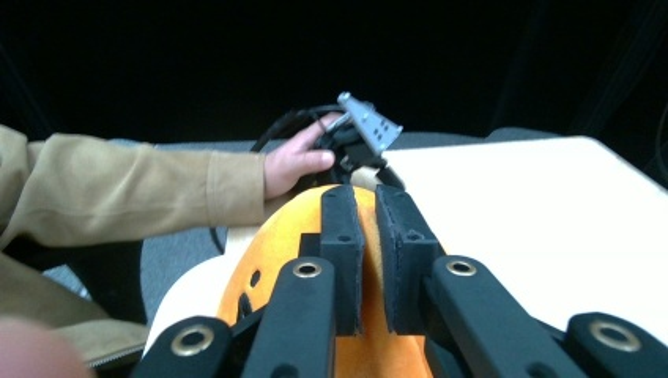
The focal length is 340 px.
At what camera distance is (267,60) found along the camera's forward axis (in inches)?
50.85

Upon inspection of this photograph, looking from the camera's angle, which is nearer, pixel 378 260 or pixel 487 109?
pixel 378 260

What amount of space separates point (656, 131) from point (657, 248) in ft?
4.326

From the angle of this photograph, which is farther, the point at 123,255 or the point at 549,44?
the point at 549,44

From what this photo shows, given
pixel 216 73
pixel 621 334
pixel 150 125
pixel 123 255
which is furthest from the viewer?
pixel 150 125

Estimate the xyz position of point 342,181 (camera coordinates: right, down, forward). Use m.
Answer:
(0.010, -0.007, 0.379)

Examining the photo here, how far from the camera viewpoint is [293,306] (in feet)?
0.196

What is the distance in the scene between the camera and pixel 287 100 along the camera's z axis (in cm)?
139.7

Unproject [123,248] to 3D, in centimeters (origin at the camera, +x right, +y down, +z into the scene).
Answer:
(-25.3, 7.2, 41.1)

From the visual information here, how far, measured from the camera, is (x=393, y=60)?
1.343 metres

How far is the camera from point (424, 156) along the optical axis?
54.2 centimetres

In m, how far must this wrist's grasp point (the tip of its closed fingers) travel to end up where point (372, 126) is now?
0.257

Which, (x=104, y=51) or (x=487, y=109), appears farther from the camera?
(x=487, y=109)

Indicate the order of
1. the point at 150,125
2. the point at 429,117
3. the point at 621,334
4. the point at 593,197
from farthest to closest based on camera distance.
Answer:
1. the point at 429,117
2. the point at 150,125
3. the point at 593,197
4. the point at 621,334

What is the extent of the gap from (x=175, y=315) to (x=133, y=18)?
1203 millimetres

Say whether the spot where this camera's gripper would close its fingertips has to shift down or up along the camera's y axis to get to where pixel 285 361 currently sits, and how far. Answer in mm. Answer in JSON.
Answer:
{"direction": "down", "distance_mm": 18}

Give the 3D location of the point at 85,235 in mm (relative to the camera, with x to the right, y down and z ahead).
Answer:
(-259, 49, 356)

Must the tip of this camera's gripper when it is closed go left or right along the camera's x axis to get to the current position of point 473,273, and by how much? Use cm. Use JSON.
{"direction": "right", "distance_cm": 1.9}

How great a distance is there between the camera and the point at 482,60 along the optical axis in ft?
4.570

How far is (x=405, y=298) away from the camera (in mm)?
78

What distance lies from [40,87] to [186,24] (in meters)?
0.601

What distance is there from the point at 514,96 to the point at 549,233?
51.69 inches

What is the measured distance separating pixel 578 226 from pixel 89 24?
1476 mm

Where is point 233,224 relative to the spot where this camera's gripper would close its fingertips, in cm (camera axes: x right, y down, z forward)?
(-12.3, 3.4, 28.0)

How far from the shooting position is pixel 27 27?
1.153 meters

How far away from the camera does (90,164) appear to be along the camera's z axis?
355 mm

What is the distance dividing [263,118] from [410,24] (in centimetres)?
68.0
